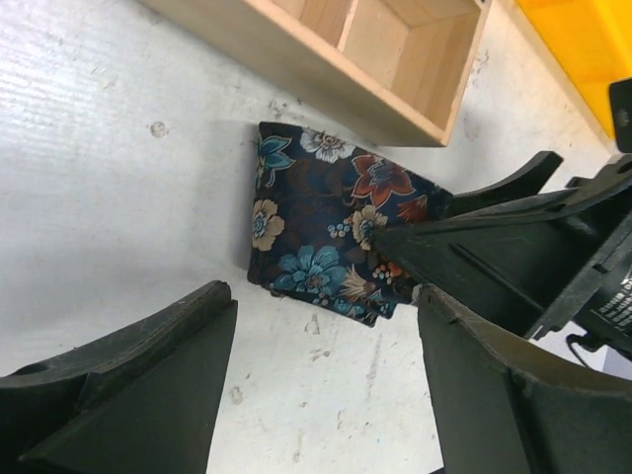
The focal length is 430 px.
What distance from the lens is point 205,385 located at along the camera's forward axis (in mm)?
119

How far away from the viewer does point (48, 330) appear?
0.581ft

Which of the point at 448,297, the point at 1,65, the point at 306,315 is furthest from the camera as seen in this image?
the point at 306,315

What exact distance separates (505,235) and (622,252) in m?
0.047

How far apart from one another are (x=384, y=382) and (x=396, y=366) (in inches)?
0.60

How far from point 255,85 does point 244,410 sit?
6.94 inches

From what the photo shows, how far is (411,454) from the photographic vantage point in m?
0.356

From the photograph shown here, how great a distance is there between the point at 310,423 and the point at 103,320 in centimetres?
15.1

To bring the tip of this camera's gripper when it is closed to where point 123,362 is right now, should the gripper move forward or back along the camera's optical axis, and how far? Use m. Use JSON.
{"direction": "back", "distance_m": 0.070}

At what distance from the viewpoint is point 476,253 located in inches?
7.53

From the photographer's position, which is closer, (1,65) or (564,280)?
(1,65)

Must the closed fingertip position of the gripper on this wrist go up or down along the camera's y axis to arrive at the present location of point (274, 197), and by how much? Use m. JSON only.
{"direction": "up", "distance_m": 0.036}

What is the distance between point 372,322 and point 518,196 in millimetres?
126

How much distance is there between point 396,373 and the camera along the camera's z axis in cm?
32.4

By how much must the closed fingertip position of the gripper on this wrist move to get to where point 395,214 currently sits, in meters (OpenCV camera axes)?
(0.036, -0.029, 0.057)

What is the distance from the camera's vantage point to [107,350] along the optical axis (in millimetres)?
88

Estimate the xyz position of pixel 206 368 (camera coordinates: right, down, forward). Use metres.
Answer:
(-0.030, 0.037, 0.120)

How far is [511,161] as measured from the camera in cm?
37.6

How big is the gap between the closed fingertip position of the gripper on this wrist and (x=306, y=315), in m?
0.114

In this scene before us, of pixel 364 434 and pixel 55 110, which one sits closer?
pixel 55 110

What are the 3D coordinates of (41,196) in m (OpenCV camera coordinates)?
(-0.105, -0.016, 0.168)

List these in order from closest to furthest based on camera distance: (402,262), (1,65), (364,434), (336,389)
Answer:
(1,65) → (402,262) → (336,389) → (364,434)

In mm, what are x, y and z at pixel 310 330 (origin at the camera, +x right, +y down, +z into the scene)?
(-3, 57, 263)

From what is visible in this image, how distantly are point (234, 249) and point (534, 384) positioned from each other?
178mm

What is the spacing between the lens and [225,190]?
0.701 ft

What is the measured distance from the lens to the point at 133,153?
0.186 m

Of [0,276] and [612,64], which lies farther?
[612,64]
